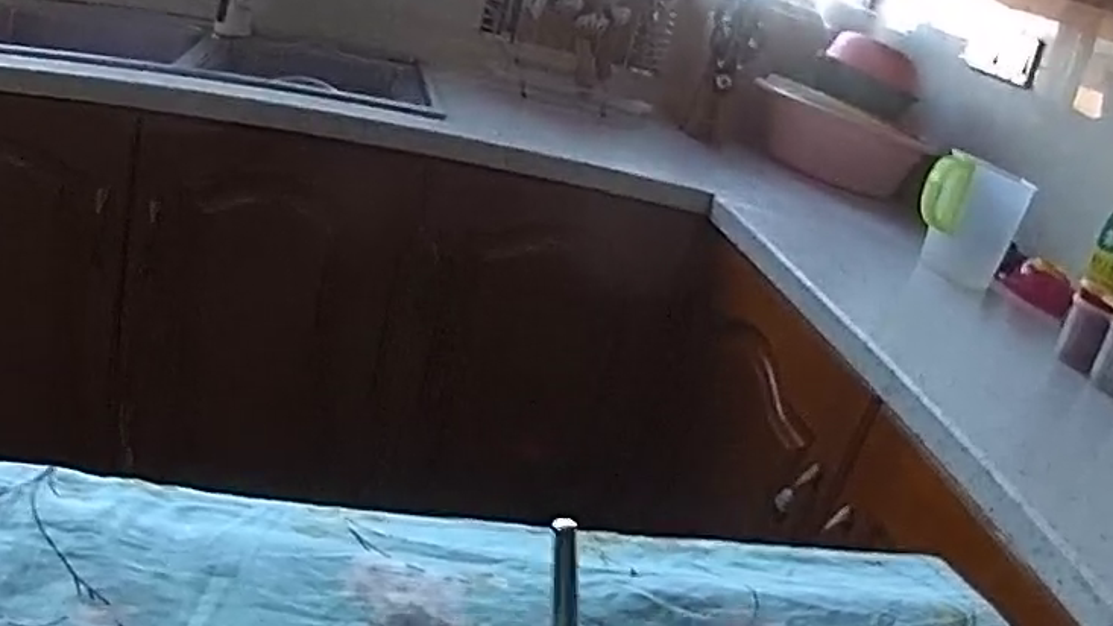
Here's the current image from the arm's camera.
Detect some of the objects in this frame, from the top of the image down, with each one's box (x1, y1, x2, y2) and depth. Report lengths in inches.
clear plastic pitcher: [920, 150, 1036, 290], 43.4 in
seasoning jar: [1055, 292, 1111, 374], 37.2 in

